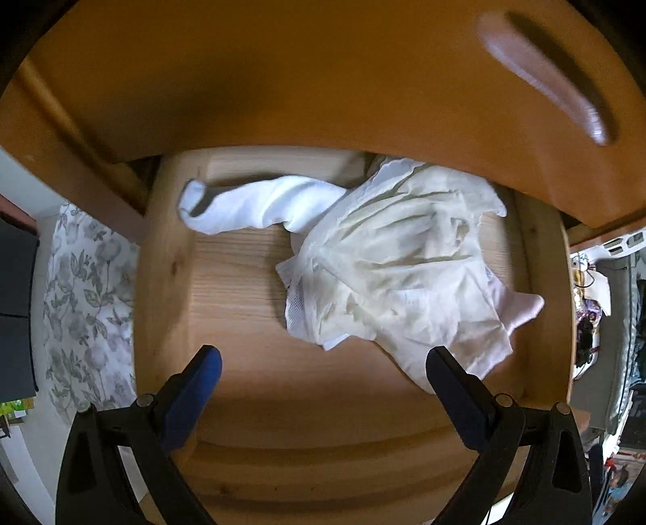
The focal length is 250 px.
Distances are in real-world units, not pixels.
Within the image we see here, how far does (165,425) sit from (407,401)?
0.582 feet

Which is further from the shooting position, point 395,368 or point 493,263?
point 493,263

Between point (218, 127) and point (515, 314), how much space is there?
244 mm

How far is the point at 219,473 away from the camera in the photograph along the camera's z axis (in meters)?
0.126

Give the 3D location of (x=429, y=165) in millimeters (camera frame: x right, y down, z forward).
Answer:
(93, -97, 185)

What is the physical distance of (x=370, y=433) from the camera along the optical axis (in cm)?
16.6

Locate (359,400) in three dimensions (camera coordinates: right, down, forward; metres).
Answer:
(0.029, 0.094, 0.172)

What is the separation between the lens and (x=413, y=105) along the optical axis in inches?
2.63

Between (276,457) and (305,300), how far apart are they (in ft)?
0.402

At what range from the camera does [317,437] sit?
0.161 m

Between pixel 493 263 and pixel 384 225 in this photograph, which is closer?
pixel 384 225

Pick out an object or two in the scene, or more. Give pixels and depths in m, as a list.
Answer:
- white sock (259, 206): 0.158 m
- pink garment (523, 309): 0.164 m

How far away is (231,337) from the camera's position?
0.168 metres

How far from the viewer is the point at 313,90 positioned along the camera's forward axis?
64 mm

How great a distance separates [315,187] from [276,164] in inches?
2.17

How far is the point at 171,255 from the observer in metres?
0.141

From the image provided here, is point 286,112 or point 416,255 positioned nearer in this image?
point 286,112

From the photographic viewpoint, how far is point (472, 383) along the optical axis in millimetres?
73
